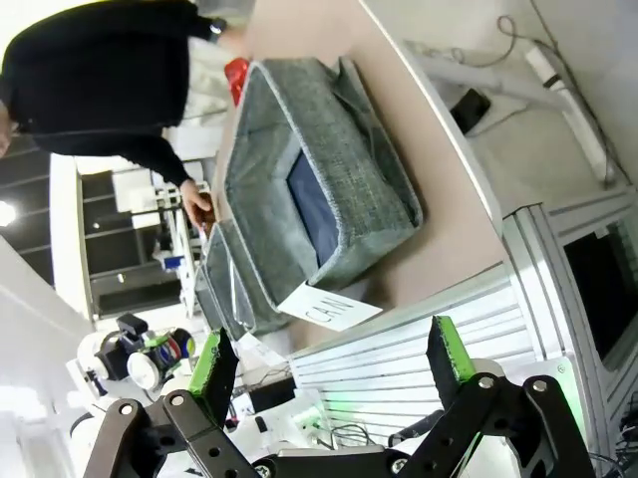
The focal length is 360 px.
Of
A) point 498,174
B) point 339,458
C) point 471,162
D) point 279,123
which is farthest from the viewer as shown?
point 498,174

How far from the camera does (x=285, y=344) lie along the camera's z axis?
74.5 centimetres

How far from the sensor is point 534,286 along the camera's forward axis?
14.15 inches

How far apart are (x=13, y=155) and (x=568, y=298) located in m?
6.411

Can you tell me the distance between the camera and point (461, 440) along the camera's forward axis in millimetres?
81

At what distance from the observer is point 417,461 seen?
7.5 cm

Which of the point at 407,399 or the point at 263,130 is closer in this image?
the point at 263,130

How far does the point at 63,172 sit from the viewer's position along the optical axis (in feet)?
15.961

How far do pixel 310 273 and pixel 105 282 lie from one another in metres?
6.600

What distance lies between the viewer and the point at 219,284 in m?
0.899

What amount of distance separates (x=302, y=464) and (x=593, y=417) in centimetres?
42.0

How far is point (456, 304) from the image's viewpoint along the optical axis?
1.617ft

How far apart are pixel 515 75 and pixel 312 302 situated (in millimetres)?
1030

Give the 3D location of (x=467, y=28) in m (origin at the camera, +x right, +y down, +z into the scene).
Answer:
(0.522, -0.772, 1.049)

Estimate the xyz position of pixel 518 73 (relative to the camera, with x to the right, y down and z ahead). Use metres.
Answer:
(0.630, -0.547, 0.935)

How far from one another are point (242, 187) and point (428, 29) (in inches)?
44.18

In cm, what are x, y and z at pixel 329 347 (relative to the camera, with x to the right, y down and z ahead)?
(2.5, 26.2, 91.5)

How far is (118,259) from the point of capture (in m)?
5.961

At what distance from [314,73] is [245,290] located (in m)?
0.411

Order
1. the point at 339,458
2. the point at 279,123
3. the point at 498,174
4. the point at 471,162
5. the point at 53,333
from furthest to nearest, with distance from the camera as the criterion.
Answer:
the point at 53,333, the point at 498,174, the point at 279,123, the point at 471,162, the point at 339,458

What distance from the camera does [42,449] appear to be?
7.098 feet

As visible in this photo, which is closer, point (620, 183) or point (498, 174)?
point (620, 183)
